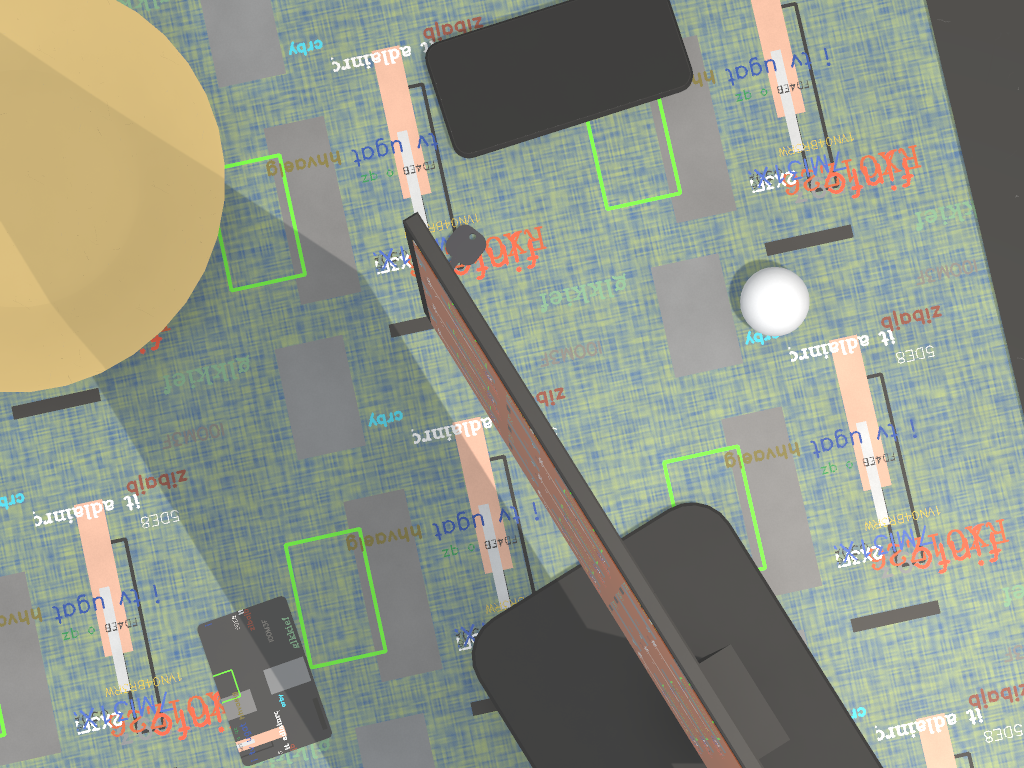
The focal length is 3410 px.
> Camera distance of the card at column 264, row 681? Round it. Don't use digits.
one hundred ninety-six centimetres
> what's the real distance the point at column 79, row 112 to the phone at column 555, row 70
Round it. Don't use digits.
twenty-eight centimetres
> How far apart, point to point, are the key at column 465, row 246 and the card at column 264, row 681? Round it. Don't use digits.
twenty-eight centimetres
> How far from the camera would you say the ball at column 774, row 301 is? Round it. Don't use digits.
one hundred ninety-four centimetres
